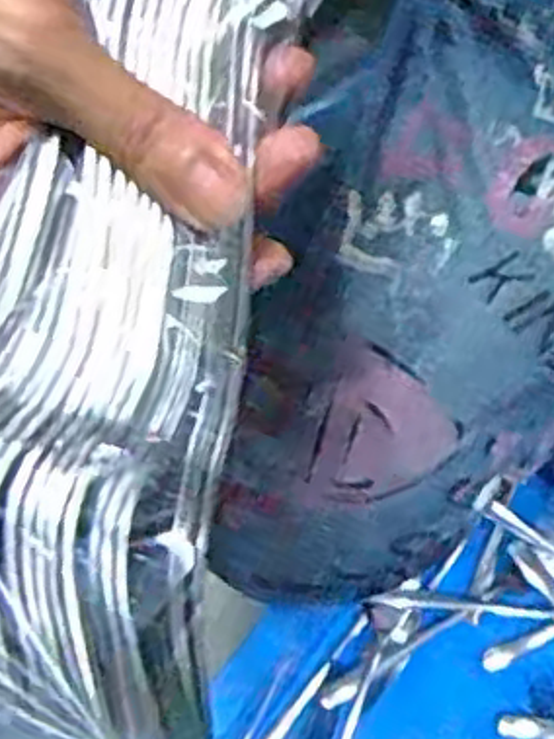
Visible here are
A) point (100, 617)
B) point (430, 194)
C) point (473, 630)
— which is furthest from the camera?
point (473, 630)

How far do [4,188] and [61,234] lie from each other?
0.018 m

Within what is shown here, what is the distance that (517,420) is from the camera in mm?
375

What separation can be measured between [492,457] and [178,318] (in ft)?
0.491

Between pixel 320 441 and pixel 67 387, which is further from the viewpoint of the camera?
pixel 320 441

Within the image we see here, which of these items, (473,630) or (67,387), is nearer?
(67,387)

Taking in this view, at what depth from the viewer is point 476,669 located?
0.681 metres

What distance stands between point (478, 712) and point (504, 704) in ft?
0.053

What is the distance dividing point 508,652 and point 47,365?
0.488 meters

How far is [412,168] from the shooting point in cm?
36.7

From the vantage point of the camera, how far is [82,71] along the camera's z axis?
255 millimetres

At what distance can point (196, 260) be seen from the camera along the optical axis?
274mm

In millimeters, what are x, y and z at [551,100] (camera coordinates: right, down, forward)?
(91, -89, 350)

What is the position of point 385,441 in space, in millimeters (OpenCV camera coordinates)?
(36, 24, 364)

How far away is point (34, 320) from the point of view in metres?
0.271

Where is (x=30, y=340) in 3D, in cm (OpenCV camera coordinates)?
(-6.1, -0.8, 27.0)

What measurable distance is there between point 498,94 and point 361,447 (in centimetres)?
12.7

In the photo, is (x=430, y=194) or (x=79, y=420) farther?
(x=430, y=194)

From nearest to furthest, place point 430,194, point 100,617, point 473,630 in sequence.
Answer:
point 100,617
point 430,194
point 473,630

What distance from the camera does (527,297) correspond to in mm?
355

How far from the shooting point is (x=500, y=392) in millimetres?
365

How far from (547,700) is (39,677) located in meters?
0.484

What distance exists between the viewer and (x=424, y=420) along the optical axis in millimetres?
363
